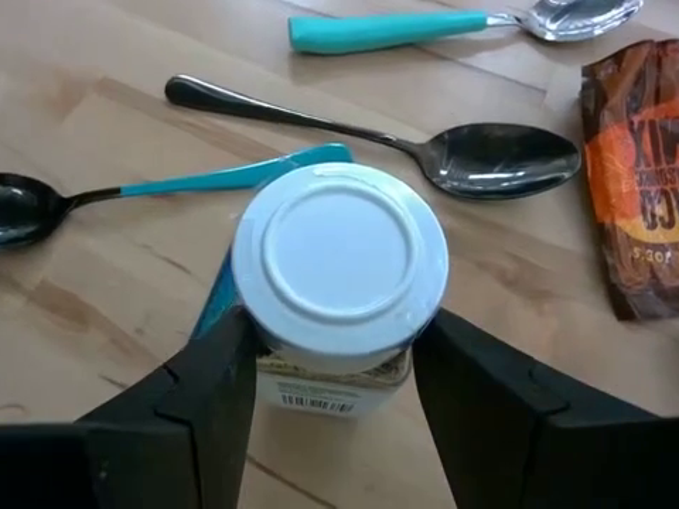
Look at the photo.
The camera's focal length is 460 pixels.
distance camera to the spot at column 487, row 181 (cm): 20.9
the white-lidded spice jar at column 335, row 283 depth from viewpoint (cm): 9.1
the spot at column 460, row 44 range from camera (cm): 26.7
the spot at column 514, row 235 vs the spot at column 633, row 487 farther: spot at column 514, row 235
